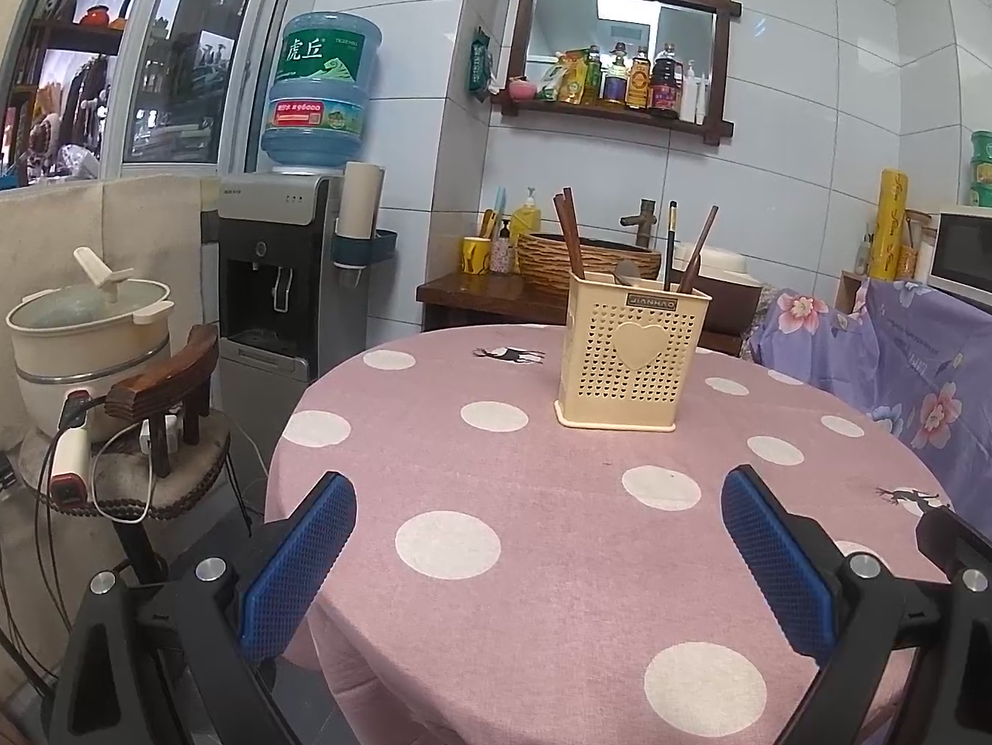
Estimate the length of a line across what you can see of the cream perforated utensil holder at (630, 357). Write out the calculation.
True size ~ 13.8 cm
Edges: (563, 347), (690, 362)
Apparent size = sqrt((690 - 563)**2 + (362 - 347)**2) = 128 px
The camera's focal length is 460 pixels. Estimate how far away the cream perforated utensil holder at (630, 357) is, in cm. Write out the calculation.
Distance from the camera = focal length * true size / apparent size = 460 * 13.8 / 128 = 49.6 cm
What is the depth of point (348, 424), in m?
0.414
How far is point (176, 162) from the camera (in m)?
0.783
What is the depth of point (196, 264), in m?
0.864
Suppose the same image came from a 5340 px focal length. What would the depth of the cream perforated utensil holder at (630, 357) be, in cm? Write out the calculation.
Distance from the camera = focal length * true size / apparent size = 5340 * 13.8 / 128 = 575.7 cm
